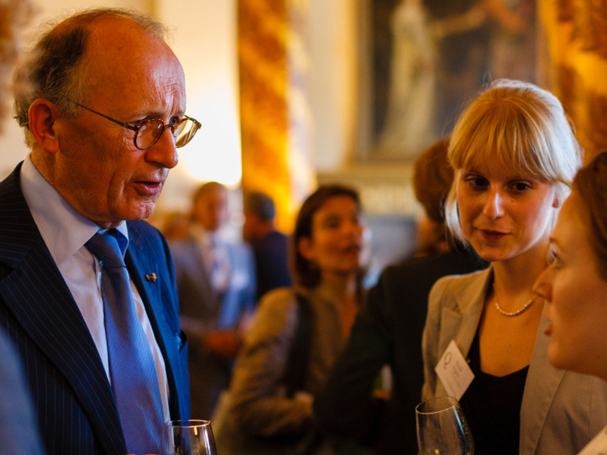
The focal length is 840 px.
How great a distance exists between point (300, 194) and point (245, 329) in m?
2.77

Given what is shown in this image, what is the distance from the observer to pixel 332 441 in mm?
3272

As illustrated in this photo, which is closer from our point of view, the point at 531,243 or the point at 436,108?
the point at 531,243

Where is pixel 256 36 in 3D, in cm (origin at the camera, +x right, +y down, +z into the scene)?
(-47, -192, 850)

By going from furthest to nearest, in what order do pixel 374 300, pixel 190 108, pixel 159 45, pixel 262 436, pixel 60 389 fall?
pixel 190 108, pixel 262 436, pixel 374 300, pixel 159 45, pixel 60 389

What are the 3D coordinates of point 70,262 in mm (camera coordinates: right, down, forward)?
(-518, 78, 1865)

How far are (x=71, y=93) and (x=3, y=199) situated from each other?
0.29 meters

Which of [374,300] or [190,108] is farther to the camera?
[190,108]

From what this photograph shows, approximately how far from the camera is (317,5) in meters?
11.7

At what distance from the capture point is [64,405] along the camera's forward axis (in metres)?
1.67

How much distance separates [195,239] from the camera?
20.0 ft

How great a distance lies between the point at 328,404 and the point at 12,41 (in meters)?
2.15

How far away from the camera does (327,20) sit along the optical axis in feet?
38.4

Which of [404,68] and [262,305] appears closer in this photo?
[262,305]

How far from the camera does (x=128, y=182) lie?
193 centimetres

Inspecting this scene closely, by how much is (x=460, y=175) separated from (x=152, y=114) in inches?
30.7

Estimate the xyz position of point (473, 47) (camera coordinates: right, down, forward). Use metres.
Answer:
(2.37, -2.51, 11.85)

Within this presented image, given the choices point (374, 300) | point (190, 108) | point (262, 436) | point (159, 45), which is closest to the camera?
point (159, 45)

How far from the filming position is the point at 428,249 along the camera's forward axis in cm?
332

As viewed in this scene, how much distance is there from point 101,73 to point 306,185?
22.1ft

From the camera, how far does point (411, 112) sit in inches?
461

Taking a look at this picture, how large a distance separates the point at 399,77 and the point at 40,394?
34.4 ft

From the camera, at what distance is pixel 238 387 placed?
11.1 feet
